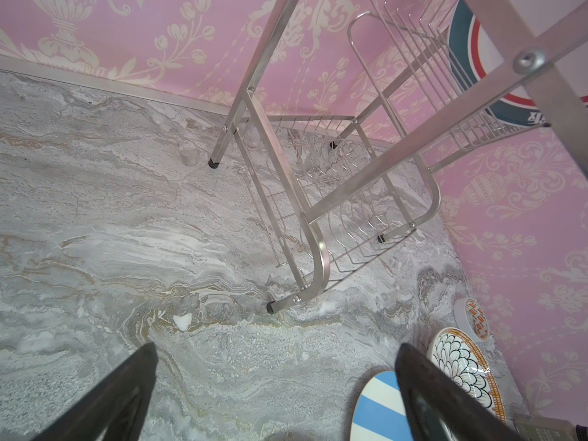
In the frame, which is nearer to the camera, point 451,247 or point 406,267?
point 406,267

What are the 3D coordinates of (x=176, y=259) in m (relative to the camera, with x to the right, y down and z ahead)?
(-0.151, 0.047, 0.308)

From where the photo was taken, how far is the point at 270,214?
1.037 feet

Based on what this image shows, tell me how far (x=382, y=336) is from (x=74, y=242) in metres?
0.478

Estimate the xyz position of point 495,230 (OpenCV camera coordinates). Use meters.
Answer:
(0.538, 0.023, 0.709)

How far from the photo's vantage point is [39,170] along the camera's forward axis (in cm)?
25.8

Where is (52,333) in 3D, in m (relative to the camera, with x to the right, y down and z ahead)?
(-0.232, 0.101, 0.221)

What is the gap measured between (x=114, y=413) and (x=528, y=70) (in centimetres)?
20.3

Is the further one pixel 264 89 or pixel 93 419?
pixel 264 89

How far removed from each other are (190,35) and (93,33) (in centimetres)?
12.4

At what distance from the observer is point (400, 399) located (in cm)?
42.1

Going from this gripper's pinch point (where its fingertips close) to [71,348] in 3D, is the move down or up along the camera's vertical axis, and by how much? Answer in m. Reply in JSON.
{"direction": "down", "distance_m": 0.066}

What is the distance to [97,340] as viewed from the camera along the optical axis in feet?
0.780

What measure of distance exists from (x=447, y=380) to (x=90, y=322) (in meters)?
0.305

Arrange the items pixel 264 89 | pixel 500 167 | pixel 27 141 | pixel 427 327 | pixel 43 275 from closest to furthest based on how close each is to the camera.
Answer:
pixel 43 275
pixel 27 141
pixel 264 89
pixel 427 327
pixel 500 167

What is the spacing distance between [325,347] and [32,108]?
49.0cm

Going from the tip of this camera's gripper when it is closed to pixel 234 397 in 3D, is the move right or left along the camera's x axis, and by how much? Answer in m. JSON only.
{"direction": "left", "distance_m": 0.063}

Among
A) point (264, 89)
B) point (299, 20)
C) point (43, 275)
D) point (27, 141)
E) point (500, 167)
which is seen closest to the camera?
point (43, 275)

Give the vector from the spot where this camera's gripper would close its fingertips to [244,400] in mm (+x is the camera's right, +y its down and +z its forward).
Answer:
(-52, 151, 200)

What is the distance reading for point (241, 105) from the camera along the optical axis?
0.294 m

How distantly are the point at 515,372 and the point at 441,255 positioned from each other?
33.6 cm

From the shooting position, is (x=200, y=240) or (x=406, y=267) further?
(x=406, y=267)

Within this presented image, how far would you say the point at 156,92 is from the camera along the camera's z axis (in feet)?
1.252

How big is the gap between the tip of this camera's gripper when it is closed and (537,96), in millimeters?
166

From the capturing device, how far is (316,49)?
0.427 m

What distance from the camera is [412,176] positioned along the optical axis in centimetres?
76.3

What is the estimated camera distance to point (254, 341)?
1.069 ft
